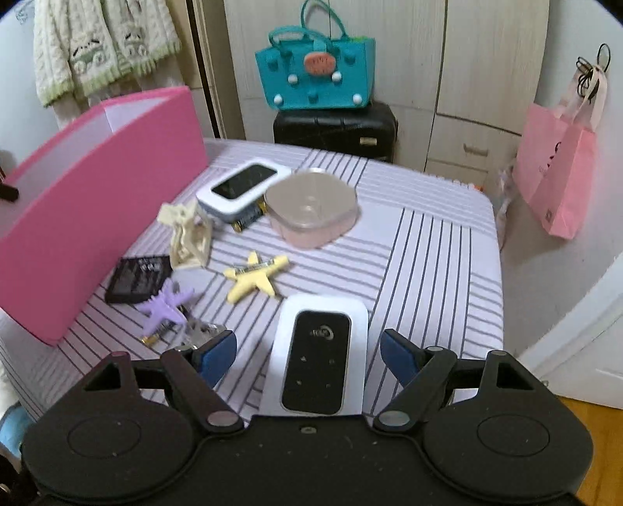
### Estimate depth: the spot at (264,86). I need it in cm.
about 72.7 centimetres

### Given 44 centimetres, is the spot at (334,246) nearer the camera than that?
yes

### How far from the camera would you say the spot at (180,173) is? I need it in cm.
about 30.3 centimetres

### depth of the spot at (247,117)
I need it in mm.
about 1007 millimetres

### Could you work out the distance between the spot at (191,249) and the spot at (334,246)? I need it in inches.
about 4.8 inches

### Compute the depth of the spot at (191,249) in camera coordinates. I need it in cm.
about 23.2 centimetres

